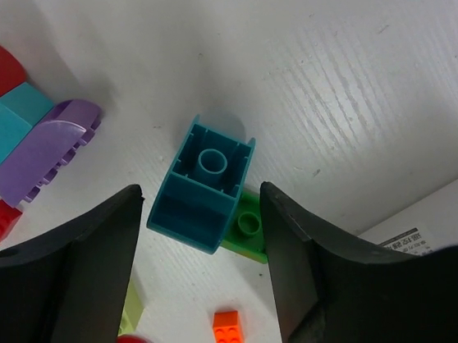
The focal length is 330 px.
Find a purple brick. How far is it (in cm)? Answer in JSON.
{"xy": [68, 125], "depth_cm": 15.5}
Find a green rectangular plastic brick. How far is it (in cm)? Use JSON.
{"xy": [244, 240], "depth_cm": 16.2}
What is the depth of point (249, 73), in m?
0.170
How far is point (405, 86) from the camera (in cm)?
16.3
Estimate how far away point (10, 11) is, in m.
0.173
